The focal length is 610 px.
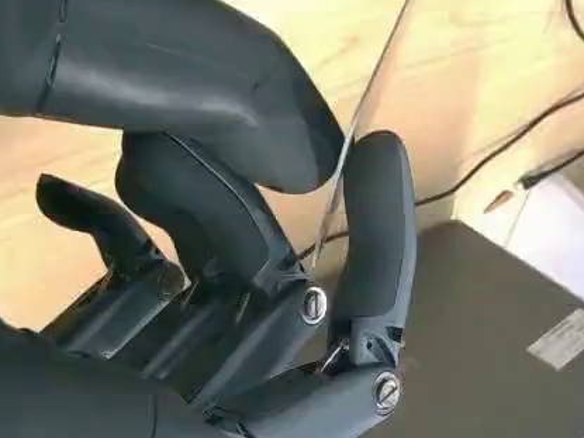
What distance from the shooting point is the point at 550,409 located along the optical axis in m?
0.384

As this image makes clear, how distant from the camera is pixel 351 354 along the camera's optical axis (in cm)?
12.6

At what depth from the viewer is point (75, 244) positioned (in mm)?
372

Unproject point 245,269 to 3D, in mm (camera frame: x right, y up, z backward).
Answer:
(-10, -11, -136)

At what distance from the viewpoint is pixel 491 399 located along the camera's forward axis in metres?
0.399

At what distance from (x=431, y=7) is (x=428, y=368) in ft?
0.809

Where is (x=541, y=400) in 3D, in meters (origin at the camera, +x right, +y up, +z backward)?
(0.169, -0.123, -0.391)

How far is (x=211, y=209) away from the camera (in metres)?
0.129

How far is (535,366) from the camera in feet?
1.366

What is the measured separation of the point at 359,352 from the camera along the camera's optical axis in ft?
0.414

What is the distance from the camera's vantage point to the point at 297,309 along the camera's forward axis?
135 millimetres
